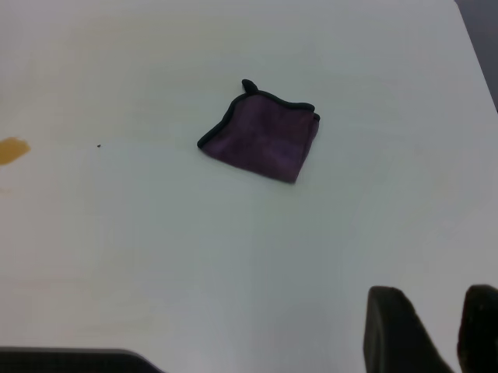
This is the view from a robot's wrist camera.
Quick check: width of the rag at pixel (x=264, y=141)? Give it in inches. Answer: Approximately 4.6 in.
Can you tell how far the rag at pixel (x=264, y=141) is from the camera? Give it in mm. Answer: Approximately 580 mm.
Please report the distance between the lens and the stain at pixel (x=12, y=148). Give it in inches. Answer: Approximately 22.7 in.
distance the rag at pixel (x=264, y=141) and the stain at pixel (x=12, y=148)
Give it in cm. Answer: Approximately 30.4 cm.
